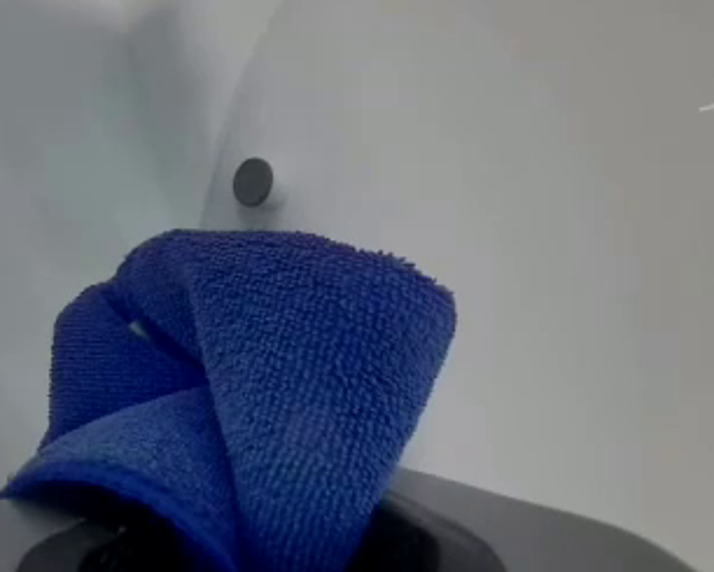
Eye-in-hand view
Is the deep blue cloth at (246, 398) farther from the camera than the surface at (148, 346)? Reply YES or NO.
NO
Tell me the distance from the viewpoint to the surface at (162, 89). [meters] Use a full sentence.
The z-distance from the camera to the surface at (162, 89) is 0.493 meters.
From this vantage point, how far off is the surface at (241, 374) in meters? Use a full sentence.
Looking through the camera, the surface at (241, 374) is about 0.075 meters away.
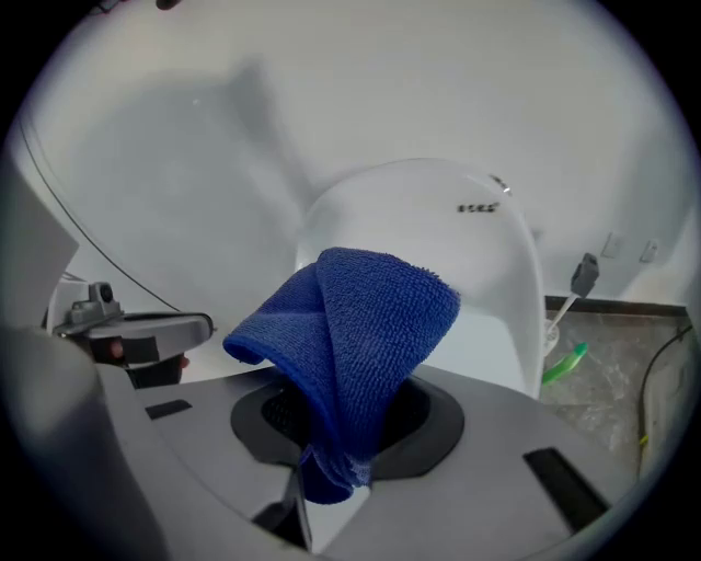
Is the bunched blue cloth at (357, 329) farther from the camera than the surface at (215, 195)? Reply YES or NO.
NO
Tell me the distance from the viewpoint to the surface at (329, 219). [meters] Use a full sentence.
The z-distance from the camera to the surface at (329, 219) is 0.279 meters.
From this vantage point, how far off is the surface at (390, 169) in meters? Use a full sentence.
Looking through the camera, the surface at (390, 169) is about 0.208 meters away.
